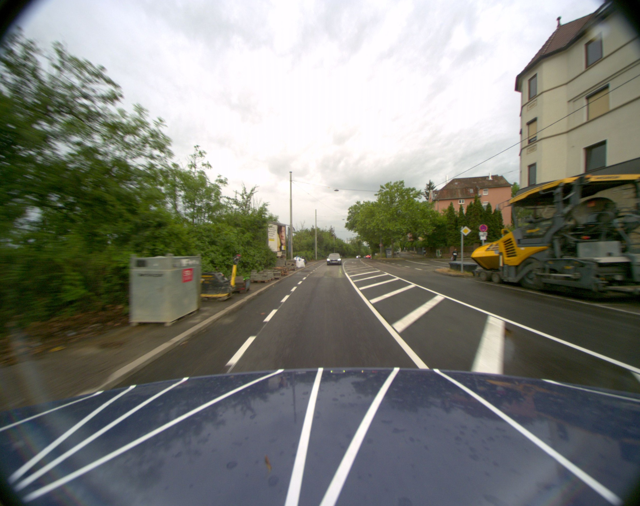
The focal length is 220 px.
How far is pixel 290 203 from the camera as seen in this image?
78.0 feet

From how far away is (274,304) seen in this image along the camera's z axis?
7383mm

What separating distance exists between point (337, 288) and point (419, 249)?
5186 centimetres

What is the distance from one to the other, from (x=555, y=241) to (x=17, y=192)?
14318 mm

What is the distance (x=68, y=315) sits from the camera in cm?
444

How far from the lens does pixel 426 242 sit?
41871 mm

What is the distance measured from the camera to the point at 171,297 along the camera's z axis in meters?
4.59

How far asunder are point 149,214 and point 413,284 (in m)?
11.0

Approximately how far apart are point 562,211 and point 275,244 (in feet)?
60.5

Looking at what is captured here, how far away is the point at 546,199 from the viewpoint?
30.0ft

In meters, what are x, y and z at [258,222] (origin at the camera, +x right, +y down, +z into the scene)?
(-4.05, -2.08, 14.38)

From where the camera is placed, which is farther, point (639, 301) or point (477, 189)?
point (477, 189)

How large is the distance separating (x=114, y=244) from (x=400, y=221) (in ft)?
112

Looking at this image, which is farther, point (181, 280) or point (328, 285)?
point (328, 285)

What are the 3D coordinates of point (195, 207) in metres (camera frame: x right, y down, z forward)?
(-7.43, -2.84, 13.25)

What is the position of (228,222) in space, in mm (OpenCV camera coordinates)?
(-6366, -2227, 15442)

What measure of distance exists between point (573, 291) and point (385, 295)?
5.58 meters

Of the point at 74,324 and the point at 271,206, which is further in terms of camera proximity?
the point at 271,206

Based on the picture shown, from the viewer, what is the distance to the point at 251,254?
13.1m

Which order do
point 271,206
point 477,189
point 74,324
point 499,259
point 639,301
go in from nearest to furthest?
1. point 74,324
2. point 639,301
3. point 499,259
4. point 271,206
5. point 477,189

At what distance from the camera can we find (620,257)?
669 cm

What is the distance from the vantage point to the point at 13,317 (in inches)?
141

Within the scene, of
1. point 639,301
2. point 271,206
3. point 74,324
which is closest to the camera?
point 74,324
